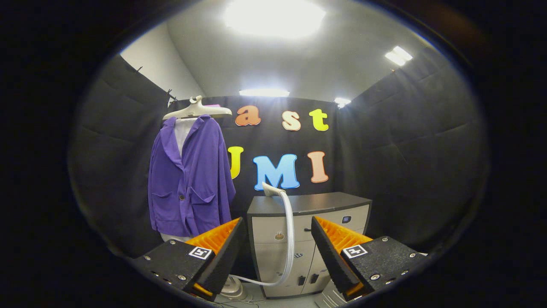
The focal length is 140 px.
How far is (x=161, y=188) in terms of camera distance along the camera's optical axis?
0.416 meters

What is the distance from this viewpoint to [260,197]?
2.427 ft

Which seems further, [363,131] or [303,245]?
[363,131]

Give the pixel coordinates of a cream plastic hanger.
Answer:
(197, 111)

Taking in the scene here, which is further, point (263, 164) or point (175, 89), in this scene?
point (175, 89)

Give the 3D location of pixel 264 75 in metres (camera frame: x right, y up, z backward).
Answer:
(-0.290, 2.036, -2.434)

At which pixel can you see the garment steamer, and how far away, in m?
[270,189], 0.727 m

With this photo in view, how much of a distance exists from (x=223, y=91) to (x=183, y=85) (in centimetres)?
120.6

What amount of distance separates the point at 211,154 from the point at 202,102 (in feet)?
3.320

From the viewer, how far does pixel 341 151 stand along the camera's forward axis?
1.136 metres

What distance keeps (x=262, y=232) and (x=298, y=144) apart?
88.1 cm

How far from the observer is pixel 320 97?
10.450ft

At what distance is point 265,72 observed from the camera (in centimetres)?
236.4

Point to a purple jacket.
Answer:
(189,179)

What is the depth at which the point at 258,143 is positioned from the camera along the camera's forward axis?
3.721ft

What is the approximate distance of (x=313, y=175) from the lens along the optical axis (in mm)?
1119

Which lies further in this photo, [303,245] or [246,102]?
[246,102]

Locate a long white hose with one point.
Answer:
(289, 239)

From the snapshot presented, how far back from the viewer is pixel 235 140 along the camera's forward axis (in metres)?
1.117

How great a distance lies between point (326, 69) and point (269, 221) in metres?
3.005

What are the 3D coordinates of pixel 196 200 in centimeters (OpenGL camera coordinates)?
(-29.6, -17.1, -42.6)
